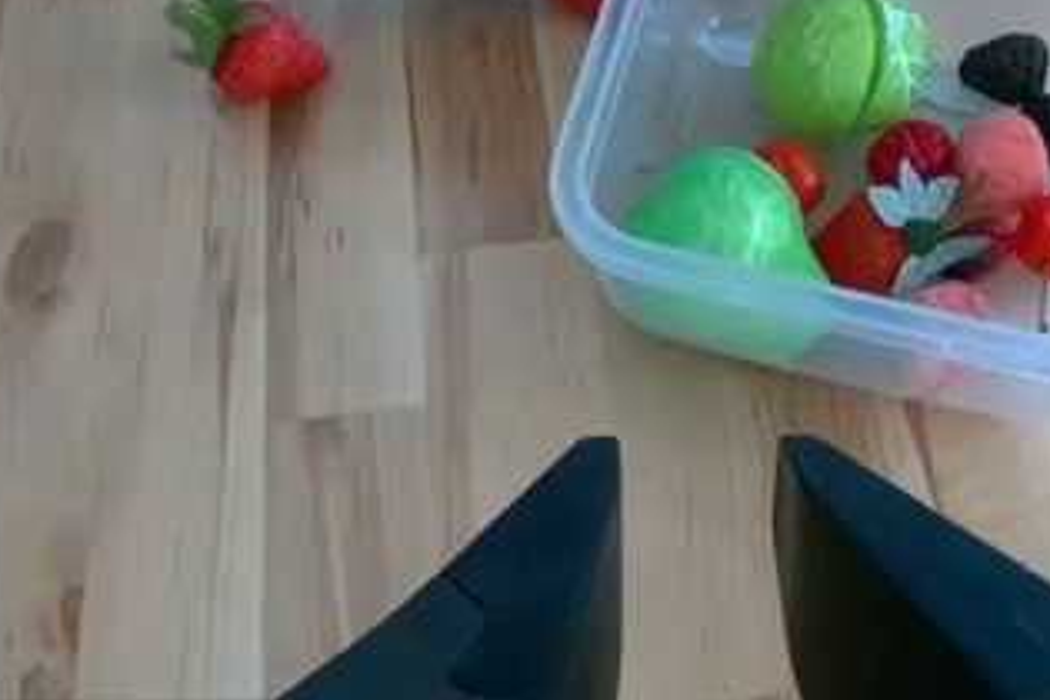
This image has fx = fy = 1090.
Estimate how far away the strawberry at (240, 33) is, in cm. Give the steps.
True span: about 2.7 cm
Endpoints: (210, 68), (268, 3)
Span in pixels = sqrt((268 - 210)^2 + (68 - 3)^2) = 87 px
Distance from the camera = focal length * true span / span in pixels = 1090 * 2.7 / 87 = 33.8 cm
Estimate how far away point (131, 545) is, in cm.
26.8
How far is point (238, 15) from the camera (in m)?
0.34
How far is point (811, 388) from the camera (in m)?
0.30
